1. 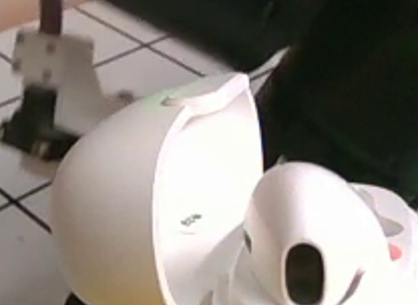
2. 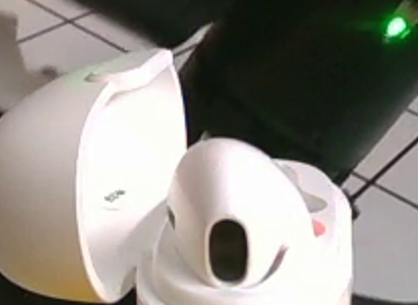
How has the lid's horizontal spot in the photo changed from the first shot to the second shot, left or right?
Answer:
left
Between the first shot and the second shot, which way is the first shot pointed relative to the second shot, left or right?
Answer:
left
